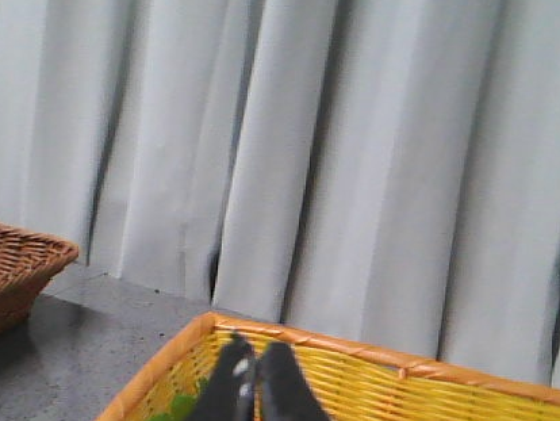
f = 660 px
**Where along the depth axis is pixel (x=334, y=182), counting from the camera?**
Looks like 0.678 m.

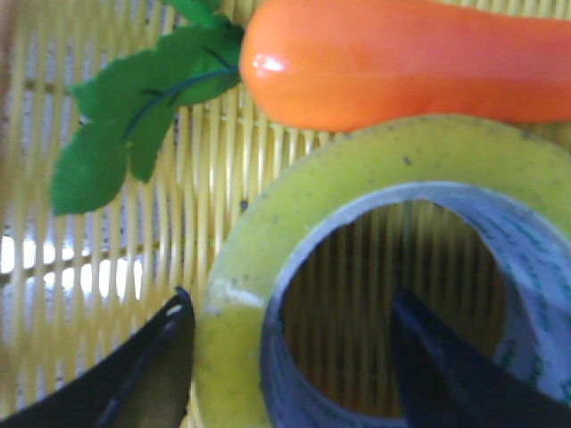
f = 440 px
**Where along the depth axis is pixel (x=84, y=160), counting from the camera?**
Looks like 0.113 m.

